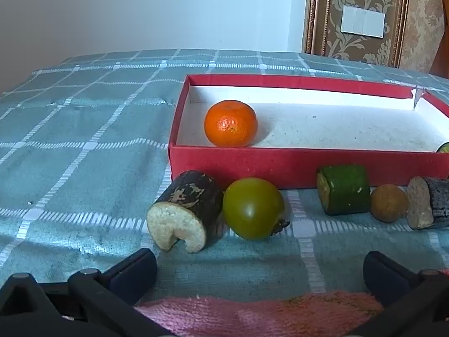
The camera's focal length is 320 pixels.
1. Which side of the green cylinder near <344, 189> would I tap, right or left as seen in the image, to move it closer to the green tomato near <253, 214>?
Right.
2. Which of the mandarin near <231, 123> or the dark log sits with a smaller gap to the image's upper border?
The mandarin.
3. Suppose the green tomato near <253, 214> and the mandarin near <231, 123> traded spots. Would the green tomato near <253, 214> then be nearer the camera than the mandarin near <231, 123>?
No.
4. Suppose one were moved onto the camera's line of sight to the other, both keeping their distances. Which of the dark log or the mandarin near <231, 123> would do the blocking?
The dark log.
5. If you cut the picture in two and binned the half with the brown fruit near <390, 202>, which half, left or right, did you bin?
Right.
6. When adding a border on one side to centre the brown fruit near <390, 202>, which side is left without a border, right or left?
Left.
